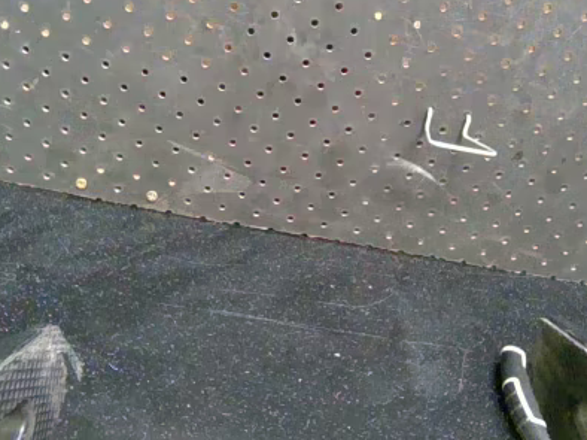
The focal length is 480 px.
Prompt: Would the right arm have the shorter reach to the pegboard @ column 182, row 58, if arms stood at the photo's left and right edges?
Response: No

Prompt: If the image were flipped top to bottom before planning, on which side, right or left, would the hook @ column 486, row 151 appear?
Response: Right

